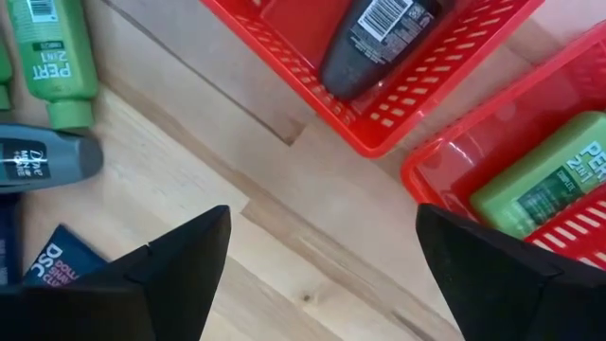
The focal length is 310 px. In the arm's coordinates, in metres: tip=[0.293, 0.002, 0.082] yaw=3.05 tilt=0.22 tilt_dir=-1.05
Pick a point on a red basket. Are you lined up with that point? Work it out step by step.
Red basket: pixel (285, 27)
Where the gripper would land: (336, 173)
Error right in the image ≈ -0.032 m
Error up in the image ≈ 0.087 m
Image right, in the arm's axes = (cos(yaw), sin(yaw)) = (cos(3.05), sin(3.05)) = (-0.996, 0.091)
Image up, in the arm's axes = (-sin(yaw), cos(yaw)) = (-0.091, -0.996)
Move = error right * image right + error up * image up = -0.032 * (-0.996, 0.091) + 0.087 * (-0.091, -0.996) = (0.024, -0.090) m
Goal = tip + move = (0.293, 0.002) + (0.024, -0.090) = (0.317, -0.088) m
Length of the move = sqrt(0.024^2 + (-0.090)^2) = 0.093 m
Lined up (within 0.02 m)? 0.093 >= 0.02, so no
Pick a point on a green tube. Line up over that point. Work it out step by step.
Green tube: pixel (49, 23)
Where the gripper would land: (336, 173)
Error right in the image ≈ -0.160 m
Error up in the image ≈ 0.087 m
Image right, in the arm's axes = (cos(yaw), sin(yaw)) = (cos(3.05), sin(3.05)) = (-0.996, 0.091)
Image up, in the arm's axes = (-sin(yaw), cos(yaw)) = (-0.091, -0.996)
Move = error right * image right + error up * image up = -0.160 * (-0.996, 0.091) + 0.087 * (-0.091, -0.996) = (0.151, -0.101) m
Goal = tip + move = (0.293, 0.002) + (0.151, -0.101) = (0.444, -0.099) m
Length of the move = sqrt(0.151^2 + (-0.101)^2) = 0.182 m
Lined up already (within 0.02 m)? 0.182 >= 0.02, so no
